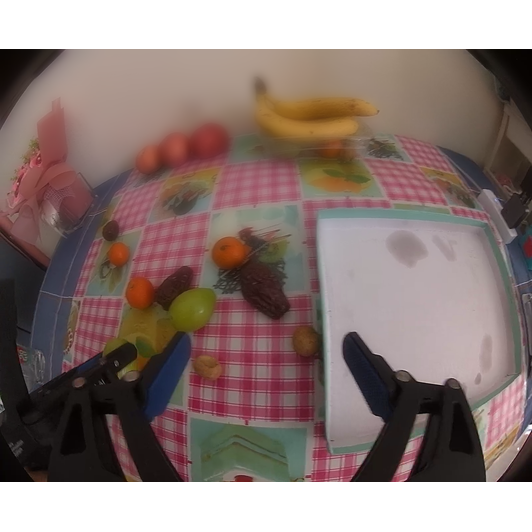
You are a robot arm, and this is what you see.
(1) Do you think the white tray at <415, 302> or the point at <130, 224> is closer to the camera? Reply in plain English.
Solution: Of the white tray at <415, 302> and the point at <130, 224>, the one in front from the camera's view is the white tray at <415, 302>.
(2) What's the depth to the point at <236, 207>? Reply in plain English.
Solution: The camera is separated from the point at <236, 207> by 25.8 centimetres.
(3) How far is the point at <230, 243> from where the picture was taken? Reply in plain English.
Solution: From the lens, the point at <230, 243> is about 20.4 centimetres away.
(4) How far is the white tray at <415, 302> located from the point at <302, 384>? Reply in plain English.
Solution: The Euclidean distance from the white tray at <415, 302> to the point at <302, 384> measures 14.2 centimetres.
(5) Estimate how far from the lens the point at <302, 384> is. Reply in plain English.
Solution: The z-distance from the camera to the point at <302, 384> is 16.2 centimetres.
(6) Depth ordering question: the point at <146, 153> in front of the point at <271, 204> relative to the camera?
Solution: No.
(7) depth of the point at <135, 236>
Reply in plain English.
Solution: The distance from the camera to the point at <135, 236> comes out to 27.9 centimetres.
